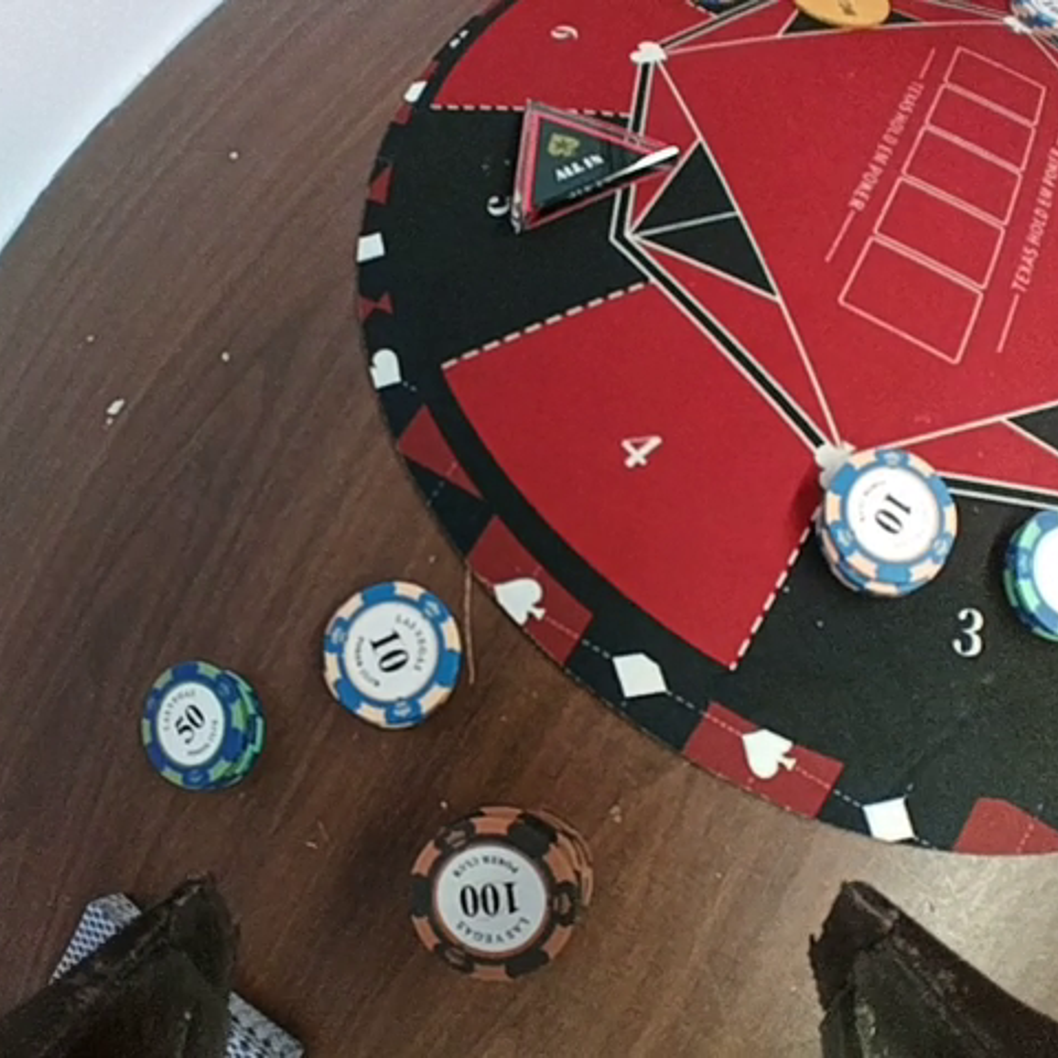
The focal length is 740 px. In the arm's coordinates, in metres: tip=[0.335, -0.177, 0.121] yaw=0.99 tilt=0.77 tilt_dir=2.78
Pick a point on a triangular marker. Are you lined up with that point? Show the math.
Triangular marker: pixel (576, 159)
Spot straight below the gripper: (594, 870)
Gap right in the picture ≈ 0.000 m
Gap up in the picture ≈ 0.242 m
Picture right, in the arm's axes = (cos(yaw), sin(yaw)) = (cos(0.99), sin(0.99)) = (0.549, 0.836)
Picture up, in the arm's axes = (-sin(yaw), cos(yaw)) = (-0.836, 0.549)
Move = gap right × picture right + gap up × picture up = 0.000 × (0.549, 0.836) + 0.242 × (-0.836, 0.549) = (-0.202, 0.133) m
Target = tip + move = (0.335, -0.177) + (-0.202, 0.133) = (0.133, -0.044) m
Distance to move = √((-0.202)² + 0.133²) = 0.242 m
Lined up (within 0.02 m)? 0.242 ≥ 0.02, so no
